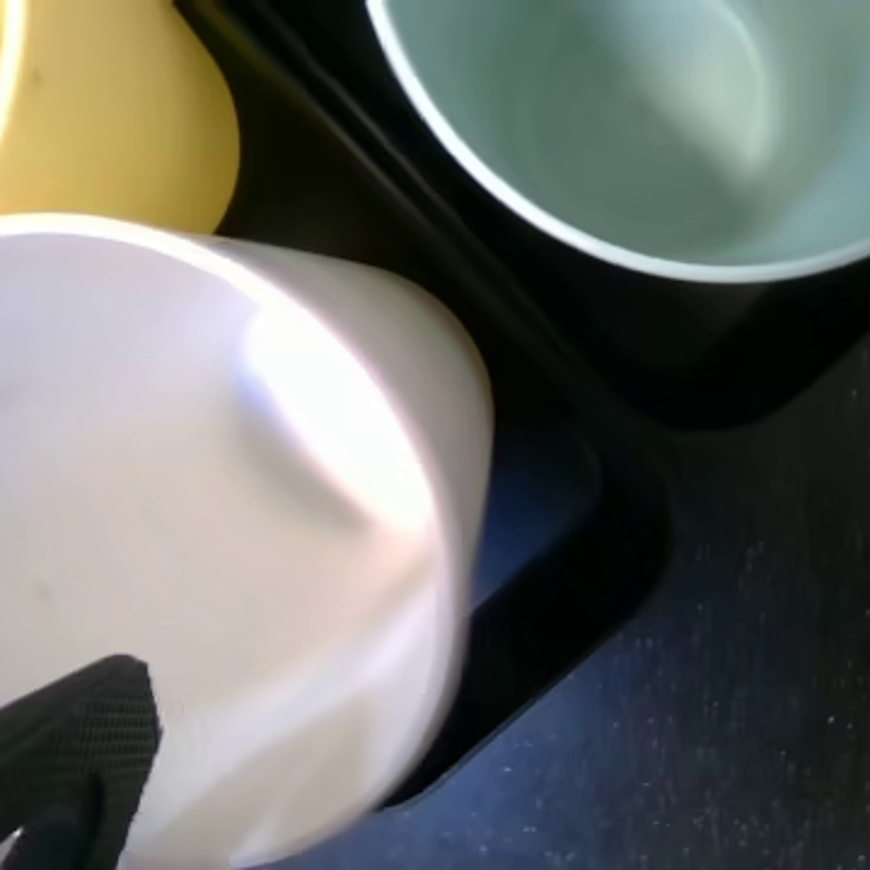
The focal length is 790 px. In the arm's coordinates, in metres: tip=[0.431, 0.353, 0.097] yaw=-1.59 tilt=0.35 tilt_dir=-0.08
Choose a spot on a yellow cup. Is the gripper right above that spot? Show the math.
Yellow cup: at (42, 109)
Where the gripper would land: (532, 553)
Gap right in the image ≈ -0.053 m
Gap up in the image ≈ 0.069 m
Image right, in the arm's axes = (cos(yaw), sin(yaw)) = (cos(-1.59), sin(-1.59)) = (-0.019, -1.000)
Image up, in the arm's axes = (-sin(yaw), cos(yaw)) = (1.000, -0.019)
Move = gap right · image right + gap up · image up = -0.053 · (-0.019, -1.000) + 0.069 · (1.000, -0.019) = (0.070, 0.052) m
Goal = tip + move = (0.431, 0.353) + (0.070, 0.052) = (0.501, 0.405) m
Length of the move = √(0.070² + 0.052²) = 0.087 m
Lined up (within 0.02 m)? 0.087 ≥ 0.02, so no
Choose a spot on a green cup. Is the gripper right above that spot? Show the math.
Green cup: at (728, 141)
Where the gripper would land: (532, 553)
Gap right in the image ≈ 0.038 m
Gap up in the image ≈ 0.088 m
Image right, in the arm's axes = (cos(yaw), sin(yaw)) = (cos(-1.59), sin(-1.59)) = (-0.019, -1.000)
Image up, in the arm's axes = (-sin(yaw), cos(yaw)) = (1.000, -0.019)
Move = gap right · image right + gap up · image up = 0.038 · (-0.019, -1.000) + 0.088 · (1.000, -0.019) = (0.087, -0.040) m
Goal = tip + move = (0.431, 0.353) + (0.087, -0.040) = (0.518, 0.313) m
Length of the move = √(0.087² + (-0.040)²) = 0.096 m
Lined up (within 0.02 m)? 0.096 ≥ 0.02, so no
